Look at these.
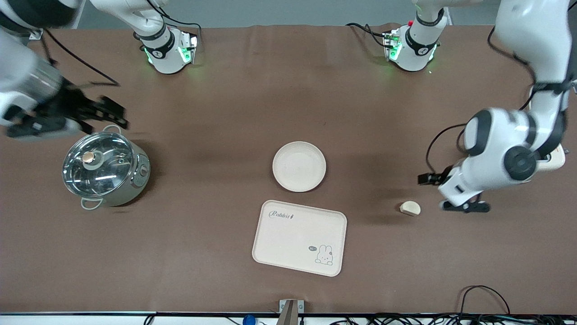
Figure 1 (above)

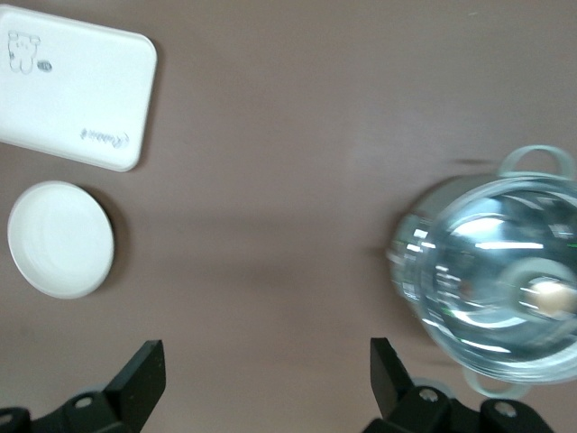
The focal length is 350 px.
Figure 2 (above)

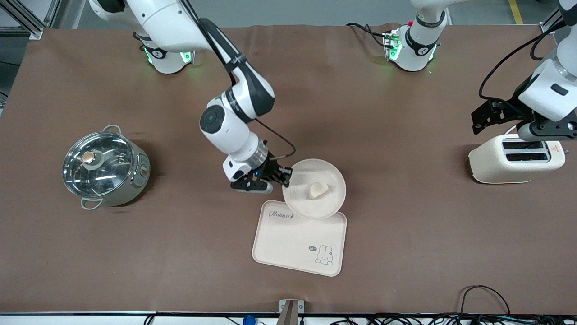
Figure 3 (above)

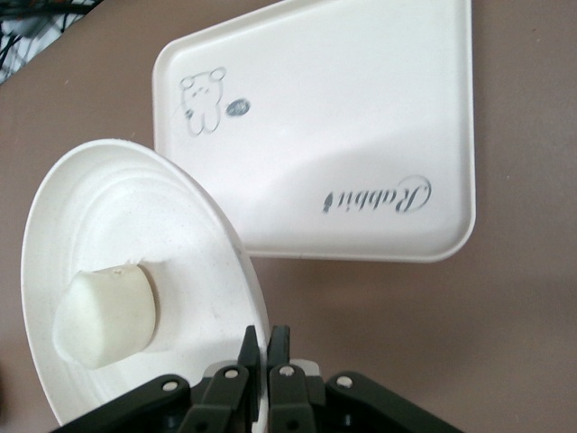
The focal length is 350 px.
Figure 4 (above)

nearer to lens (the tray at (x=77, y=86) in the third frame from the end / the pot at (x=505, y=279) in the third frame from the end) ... The pot
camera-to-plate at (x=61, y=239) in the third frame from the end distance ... 24.4 in
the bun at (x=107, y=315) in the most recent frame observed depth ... 7.3 in
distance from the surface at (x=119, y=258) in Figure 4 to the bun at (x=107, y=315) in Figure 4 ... 1.5 in
